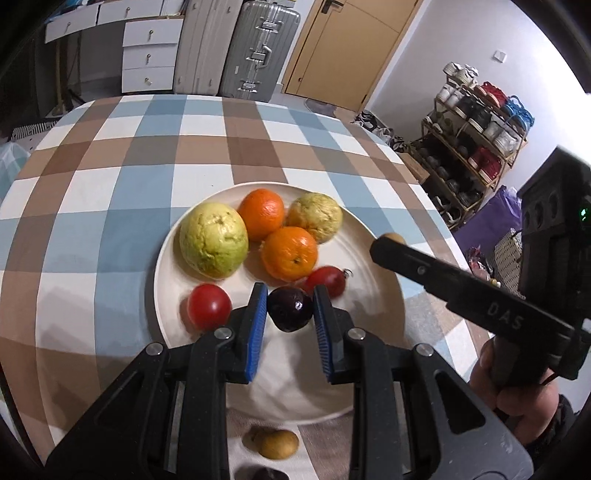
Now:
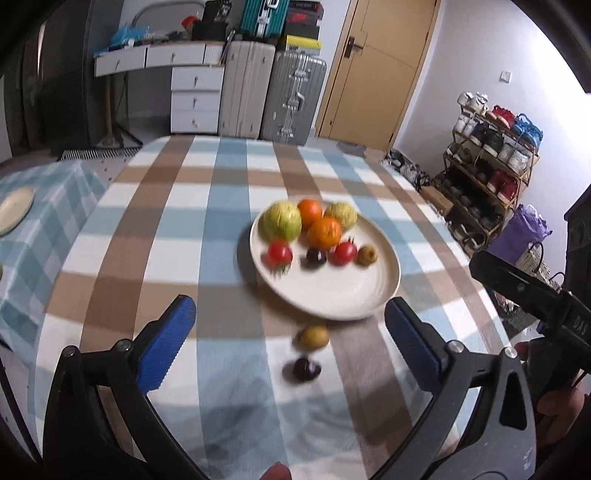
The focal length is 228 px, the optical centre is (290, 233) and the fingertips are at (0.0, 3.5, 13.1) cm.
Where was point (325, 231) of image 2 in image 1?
[290, 254]
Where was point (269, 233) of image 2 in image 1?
[189, 264]
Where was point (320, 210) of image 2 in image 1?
[281, 210]
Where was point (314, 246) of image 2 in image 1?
[271, 279]
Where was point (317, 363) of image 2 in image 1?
[282, 473]
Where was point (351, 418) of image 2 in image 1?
out of view
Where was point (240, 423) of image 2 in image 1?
out of view
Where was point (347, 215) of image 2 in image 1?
[328, 218]
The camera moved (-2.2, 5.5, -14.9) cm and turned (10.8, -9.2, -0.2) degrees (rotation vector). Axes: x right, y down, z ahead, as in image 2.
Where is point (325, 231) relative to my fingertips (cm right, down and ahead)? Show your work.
Match in image 1: (290, 254)
Lens distortion: small
Without the rotation = (290, 254) rotated by (-10.8, 9.2, 0.2) degrees = (328, 299)
Shift in y = 299 - 231 = 68 px
Pixels from centre = 299 - 233 = 66 px
Depth = (focal length × move down - pixels from centre × move ahead) / shift = (228 × 5.5 - 66 × (-14.9)) / 68 = (1254 - (-983.4)) / 68 = 2237.4 / 68 = 32.9 cm
Right of the camera = (x - centre x) × depth / focal length = (325 - 290) × 32.9 / 228 = 5.1 cm
Down from the camera = (y - centre y) × depth / focal length = (231 - 233) × 32.9 / 228 = -0.3 cm
From the fingertips = (right, down, depth) - fingertips = (5.1, -0.3, 32.9) - (0.0, 3.5, 13.1) = (5.1, -3.8, 19.8) cm
Between the fingers? no
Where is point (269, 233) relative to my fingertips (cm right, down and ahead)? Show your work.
Match in image 1: (189, 264)
Lens distortion: small
Without the rotation = (189, 264) rotated by (-10.8, 9.2, 0.2) degrees = (227, 306)
Shift in y = 306 - 233 = 73 px
Pixels from centre = 306 - 233 = 73 px
Depth = (focal length × move down - pixels from centre × move ahead) / shift = (228 × 5.5 - 73 × (-14.9)) / 73 = (1254 - (-1087.7)) / 73 = 2341.7 / 73 = 32.1 cm
Right of the camera = (x - centre x) × depth / focal length = (269 - 290) × 32.1 / 228 = -3.0 cm
Down from the camera = (y - centre y) × depth / focal length = (233 - 233) × 32.1 / 228 = 0.0 cm
From the fingertips = (right, down, depth) - fingertips = (-3.0, 0.0, 32.1) - (0.0, 3.5, 13.1) = (-3.0, -3.5, 19.0) cm
Between the fingers? no
